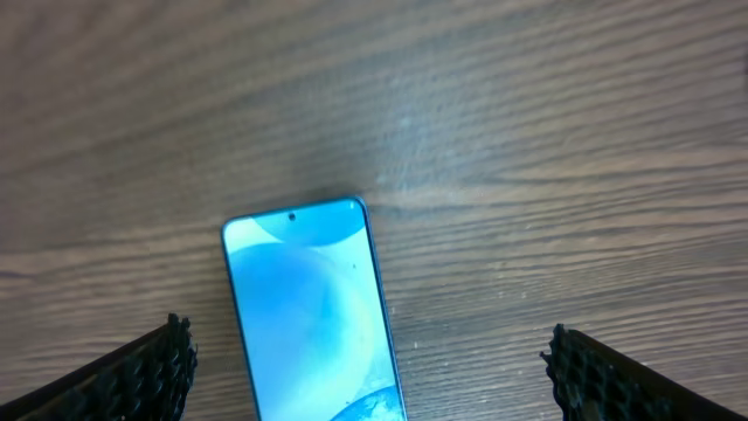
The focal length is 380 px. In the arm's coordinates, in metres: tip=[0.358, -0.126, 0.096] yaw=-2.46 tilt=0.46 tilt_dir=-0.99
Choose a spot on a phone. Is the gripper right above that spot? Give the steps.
Phone: at (299, 252)
Going straight down, the gripper lands at: (363, 277)
Gap right in the image ~ -0.032 m
Gap up in the image ~ 0.013 m
Image right, in the arm's axes = (cos(yaw), sin(yaw)) = (cos(-2.46), sin(-2.46)) = (-0.777, -0.630)
Image up, in the arm's axes = (-sin(yaw), cos(yaw)) = (0.630, -0.777)
Move = gap right * image right + gap up * image up = -0.032 * (-0.777, -0.630) + 0.013 * (0.630, -0.777) = (0.033, 0.010) m
Target = tip + move = (0.358, -0.126) + (0.033, 0.010) = (0.391, -0.116) m
Distance to move = sqrt(0.033**2 + 0.010**2) = 0.034 m
Lined up (within 0.02 m)? 0.034 >= 0.02, so no
